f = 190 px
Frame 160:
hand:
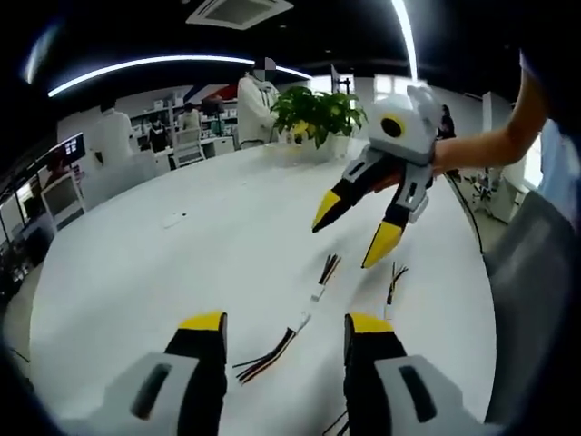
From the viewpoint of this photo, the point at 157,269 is 23.2cm away.
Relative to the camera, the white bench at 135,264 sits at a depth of 23.7cm.
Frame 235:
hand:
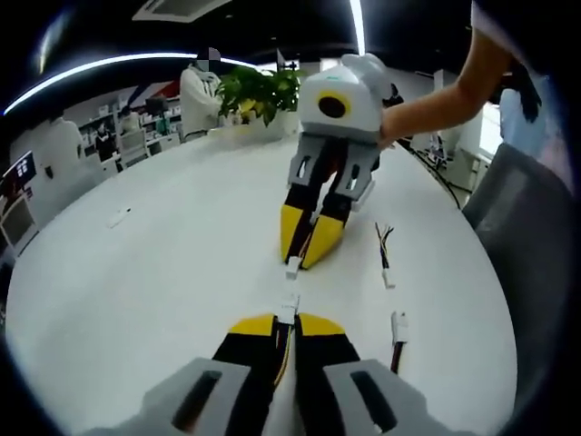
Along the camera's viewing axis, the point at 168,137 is 244.5cm out.
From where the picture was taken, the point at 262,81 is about 51.3cm away.
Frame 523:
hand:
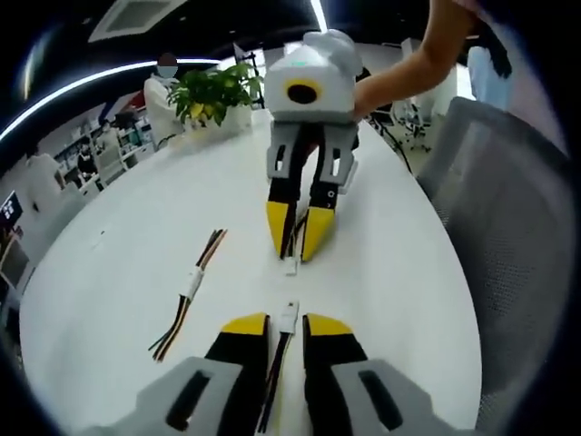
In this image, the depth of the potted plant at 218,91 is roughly 51.5cm.
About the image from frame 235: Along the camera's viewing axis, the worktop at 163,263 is 16.5cm out.
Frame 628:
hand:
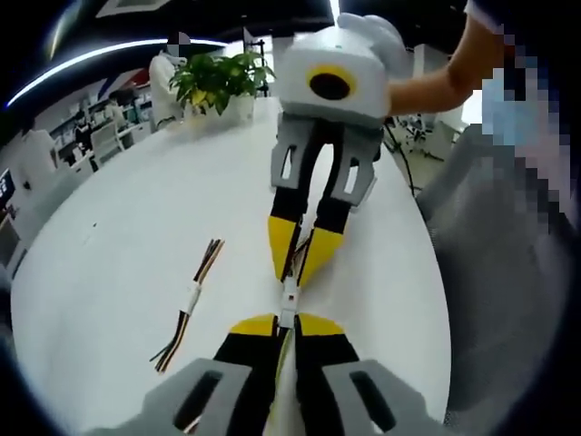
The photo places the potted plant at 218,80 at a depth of 46.8cm.
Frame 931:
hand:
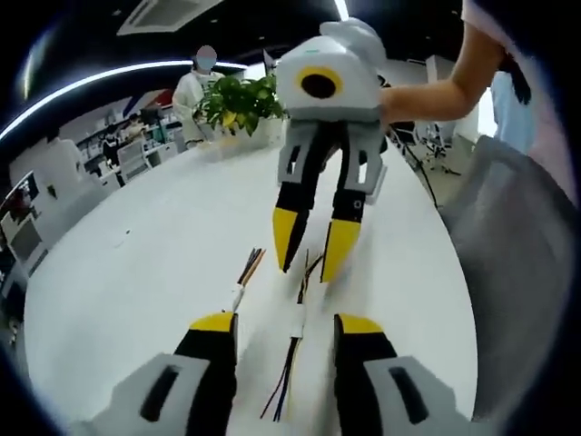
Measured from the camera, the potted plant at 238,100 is 55.5cm away.
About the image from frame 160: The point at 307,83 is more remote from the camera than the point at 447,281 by 469.9cm.
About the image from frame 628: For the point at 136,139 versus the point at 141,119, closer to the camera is the point at 136,139.
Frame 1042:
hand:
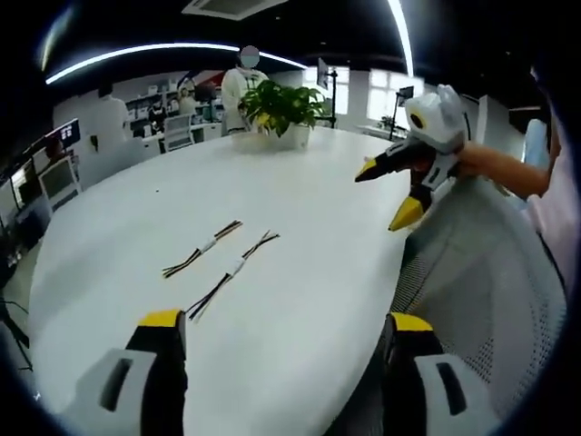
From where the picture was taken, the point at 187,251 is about 26.3cm away.
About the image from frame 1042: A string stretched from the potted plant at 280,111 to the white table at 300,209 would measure 52.2cm.
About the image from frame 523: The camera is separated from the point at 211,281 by 16.2cm.
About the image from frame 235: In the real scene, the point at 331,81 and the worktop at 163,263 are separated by 23.0cm, point to point.
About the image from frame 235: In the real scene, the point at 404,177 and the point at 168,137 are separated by 332.4cm, point to point.
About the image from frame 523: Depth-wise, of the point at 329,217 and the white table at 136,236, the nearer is the point at 329,217.
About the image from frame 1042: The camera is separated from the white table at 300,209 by 37.3cm.
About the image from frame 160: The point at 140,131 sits 352.0cm from the camera.
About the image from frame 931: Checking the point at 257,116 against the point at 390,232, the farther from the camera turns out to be the point at 257,116.
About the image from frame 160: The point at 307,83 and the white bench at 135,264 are 659.2cm apart.
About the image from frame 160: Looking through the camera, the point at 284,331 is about 16.2cm away.
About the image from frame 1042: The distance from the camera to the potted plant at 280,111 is 67.1cm.
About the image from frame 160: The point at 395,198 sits 17.1cm from the camera.
